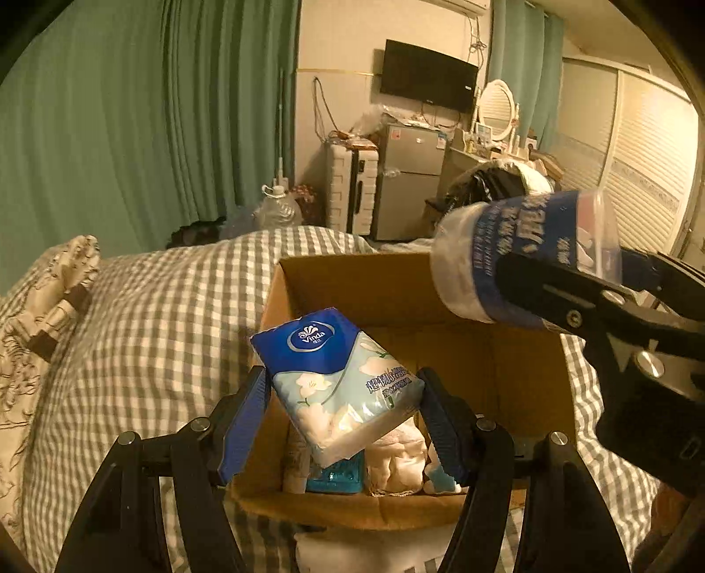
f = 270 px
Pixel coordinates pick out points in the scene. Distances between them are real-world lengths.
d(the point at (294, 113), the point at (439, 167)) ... 1.05 m
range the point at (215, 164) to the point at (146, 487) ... 2.13 m
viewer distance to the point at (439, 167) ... 1.55 m
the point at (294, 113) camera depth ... 1.53 m
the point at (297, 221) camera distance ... 1.47 m
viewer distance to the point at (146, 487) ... 0.05 m
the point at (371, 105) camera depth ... 1.52 m
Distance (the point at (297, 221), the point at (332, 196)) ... 0.27 m
